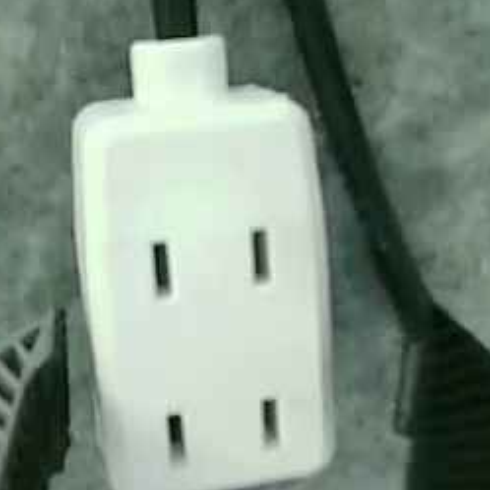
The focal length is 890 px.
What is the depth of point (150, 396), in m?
0.107
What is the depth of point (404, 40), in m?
0.131
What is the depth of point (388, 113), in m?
0.132
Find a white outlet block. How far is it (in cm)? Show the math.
Location: (205, 296)
Opposite edges: (178, 38), (228, 488)
Size in pixels = √((228 - 178)² + (488 - 38)²) = 453 px
Real size ≈ 5.5 cm
Distance = focal length × real size / size in pixels = 890 × 5.5 / 453 = 10.8 cm
